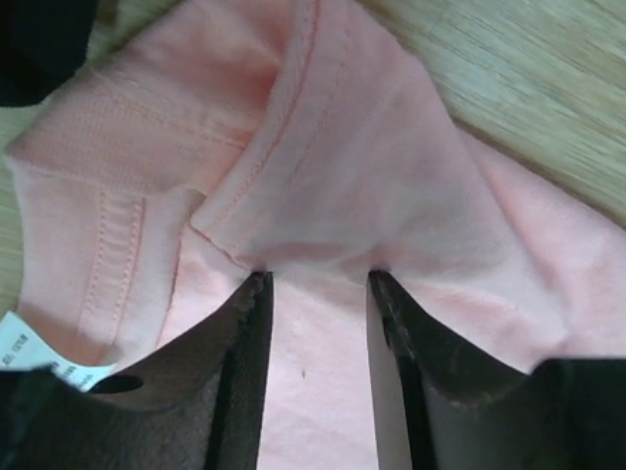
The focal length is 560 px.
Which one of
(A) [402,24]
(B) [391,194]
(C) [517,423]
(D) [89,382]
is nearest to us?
(C) [517,423]

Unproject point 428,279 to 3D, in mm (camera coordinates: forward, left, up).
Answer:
(149, -31, -12)

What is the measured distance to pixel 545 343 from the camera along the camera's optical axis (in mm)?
167

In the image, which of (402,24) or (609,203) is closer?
(402,24)

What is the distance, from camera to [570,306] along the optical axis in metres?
0.161

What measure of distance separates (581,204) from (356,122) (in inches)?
2.59

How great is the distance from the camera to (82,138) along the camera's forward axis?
4.92 inches

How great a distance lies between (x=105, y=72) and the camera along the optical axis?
0.377ft

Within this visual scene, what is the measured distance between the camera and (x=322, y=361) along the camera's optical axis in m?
0.179

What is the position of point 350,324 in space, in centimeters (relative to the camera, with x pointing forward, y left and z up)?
(17.0, -1.2, -2.7)

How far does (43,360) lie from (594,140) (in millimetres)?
163

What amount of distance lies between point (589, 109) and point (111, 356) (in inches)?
5.77

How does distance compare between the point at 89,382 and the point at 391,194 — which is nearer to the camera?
the point at 391,194

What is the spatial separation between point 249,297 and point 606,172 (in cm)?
9.4

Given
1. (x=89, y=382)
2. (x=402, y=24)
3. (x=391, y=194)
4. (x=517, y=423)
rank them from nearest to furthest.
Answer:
(x=517, y=423), (x=402, y=24), (x=391, y=194), (x=89, y=382)

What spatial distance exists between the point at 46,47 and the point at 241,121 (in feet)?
0.148

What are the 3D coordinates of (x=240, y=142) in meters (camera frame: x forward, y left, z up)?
(0.127, 0.017, 0.021)

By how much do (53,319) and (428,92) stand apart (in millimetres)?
120

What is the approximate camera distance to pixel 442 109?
12.0 cm

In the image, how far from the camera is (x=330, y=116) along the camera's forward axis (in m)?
0.121

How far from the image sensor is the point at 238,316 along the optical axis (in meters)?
0.108

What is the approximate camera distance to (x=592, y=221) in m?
0.143

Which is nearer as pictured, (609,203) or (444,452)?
(444,452)
